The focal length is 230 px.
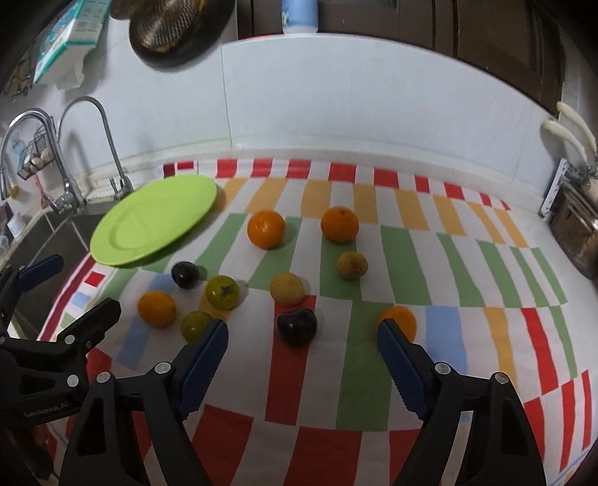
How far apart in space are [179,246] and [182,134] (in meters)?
0.271

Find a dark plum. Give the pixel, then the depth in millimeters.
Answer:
(297, 326), 155 millimeters

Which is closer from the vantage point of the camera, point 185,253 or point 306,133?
point 185,253

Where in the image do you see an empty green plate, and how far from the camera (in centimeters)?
(153, 221), 28.5 centimeters

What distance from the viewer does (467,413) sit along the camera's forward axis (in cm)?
11.1

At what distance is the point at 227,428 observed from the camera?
118 mm

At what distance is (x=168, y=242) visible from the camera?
226mm

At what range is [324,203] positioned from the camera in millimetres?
307

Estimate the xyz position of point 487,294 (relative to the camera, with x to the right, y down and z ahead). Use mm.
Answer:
(202, 41, 189)

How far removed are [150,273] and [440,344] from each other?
0.298 metres

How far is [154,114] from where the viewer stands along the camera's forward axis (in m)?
0.328

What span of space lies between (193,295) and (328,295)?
126 millimetres

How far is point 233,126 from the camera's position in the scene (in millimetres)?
353

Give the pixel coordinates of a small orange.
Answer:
(398,318)

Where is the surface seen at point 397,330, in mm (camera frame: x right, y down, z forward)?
(43, 33, 95)

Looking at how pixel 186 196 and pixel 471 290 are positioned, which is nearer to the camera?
pixel 471 290

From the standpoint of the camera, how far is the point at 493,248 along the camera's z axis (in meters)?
0.241

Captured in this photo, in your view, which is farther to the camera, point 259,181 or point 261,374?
point 259,181

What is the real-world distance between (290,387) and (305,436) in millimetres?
38

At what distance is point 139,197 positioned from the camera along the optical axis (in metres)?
0.323
